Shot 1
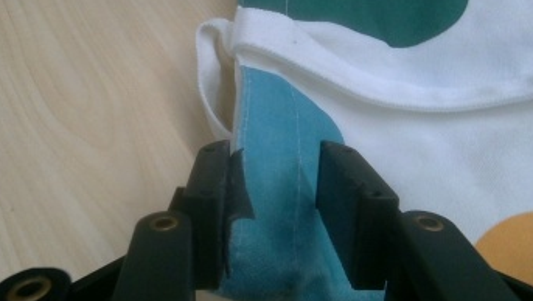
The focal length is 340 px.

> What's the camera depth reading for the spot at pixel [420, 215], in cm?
7.3 cm
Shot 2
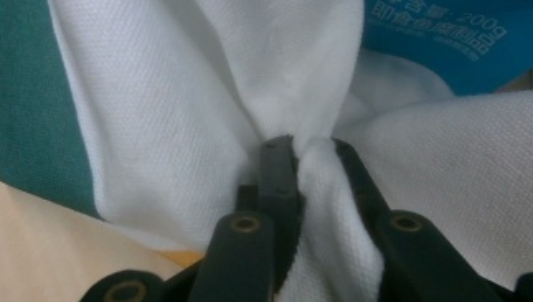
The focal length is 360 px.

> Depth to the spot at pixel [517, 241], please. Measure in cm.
9.3 cm
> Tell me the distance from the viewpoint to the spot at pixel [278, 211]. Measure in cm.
8.0 cm
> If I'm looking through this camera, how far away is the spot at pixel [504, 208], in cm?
9.4 cm
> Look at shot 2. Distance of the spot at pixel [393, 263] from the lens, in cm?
6.3 cm
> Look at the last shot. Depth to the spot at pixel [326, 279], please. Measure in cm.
7.8 cm
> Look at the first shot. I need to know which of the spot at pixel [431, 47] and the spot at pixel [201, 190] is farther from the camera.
The spot at pixel [431, 47]
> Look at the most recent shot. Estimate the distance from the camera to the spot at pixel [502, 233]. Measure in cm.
9.5 cm
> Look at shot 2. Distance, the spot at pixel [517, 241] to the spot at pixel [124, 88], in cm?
10.7 cm
